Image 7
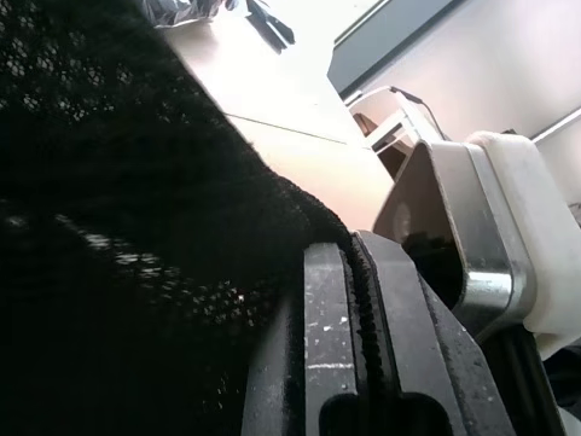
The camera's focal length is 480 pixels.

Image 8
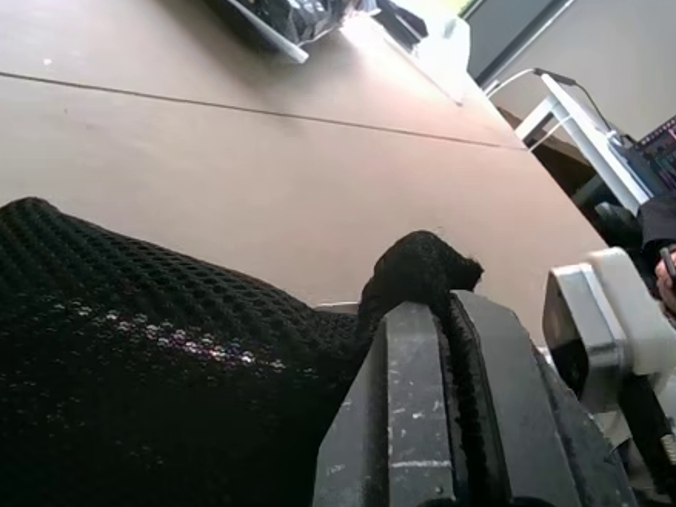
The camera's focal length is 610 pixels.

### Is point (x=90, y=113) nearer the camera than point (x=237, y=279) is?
Nope

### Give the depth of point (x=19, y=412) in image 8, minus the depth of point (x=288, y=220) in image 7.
3.3 cm

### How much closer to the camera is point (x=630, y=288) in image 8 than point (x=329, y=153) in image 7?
34.4 cm

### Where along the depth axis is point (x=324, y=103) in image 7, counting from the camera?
63.9 cm

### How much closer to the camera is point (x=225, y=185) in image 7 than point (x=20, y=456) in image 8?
3.6 cm

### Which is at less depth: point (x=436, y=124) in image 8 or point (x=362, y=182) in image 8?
Point (x=362, y=182) in image 8

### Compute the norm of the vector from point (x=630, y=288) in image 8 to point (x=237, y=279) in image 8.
13.0 cm

